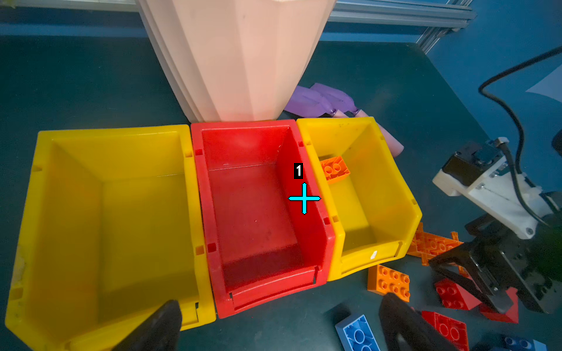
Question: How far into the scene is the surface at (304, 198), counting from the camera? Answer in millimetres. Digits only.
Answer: 225

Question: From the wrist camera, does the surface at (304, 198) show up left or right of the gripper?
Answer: right

